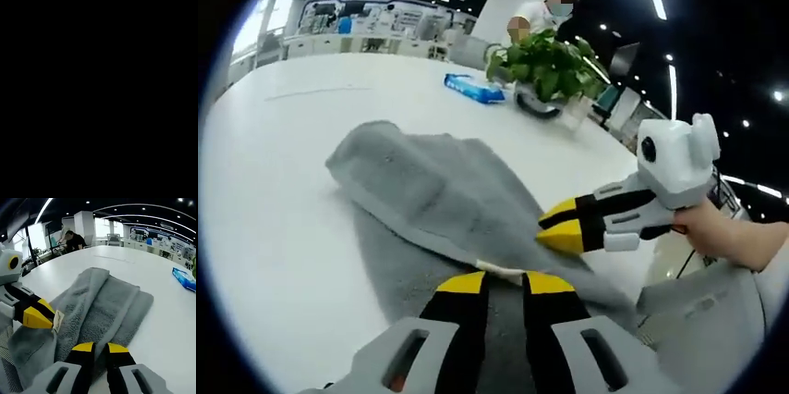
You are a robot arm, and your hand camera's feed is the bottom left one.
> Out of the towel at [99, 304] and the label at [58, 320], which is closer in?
the label
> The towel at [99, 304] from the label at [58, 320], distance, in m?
~0.086m
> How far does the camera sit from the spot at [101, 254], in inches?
~23.6in
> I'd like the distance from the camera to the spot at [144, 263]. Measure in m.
~0.431m
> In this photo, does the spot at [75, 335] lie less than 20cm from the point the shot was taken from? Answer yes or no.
yes
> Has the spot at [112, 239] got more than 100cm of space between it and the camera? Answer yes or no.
yes
